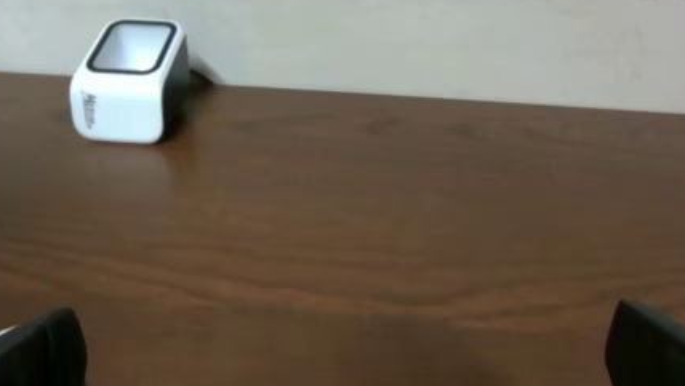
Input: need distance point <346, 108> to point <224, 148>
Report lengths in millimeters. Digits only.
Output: 149
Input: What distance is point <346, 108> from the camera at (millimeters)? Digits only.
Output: 561
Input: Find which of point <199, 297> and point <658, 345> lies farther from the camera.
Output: point <199, 297>
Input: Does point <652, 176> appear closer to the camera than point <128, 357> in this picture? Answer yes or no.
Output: No.
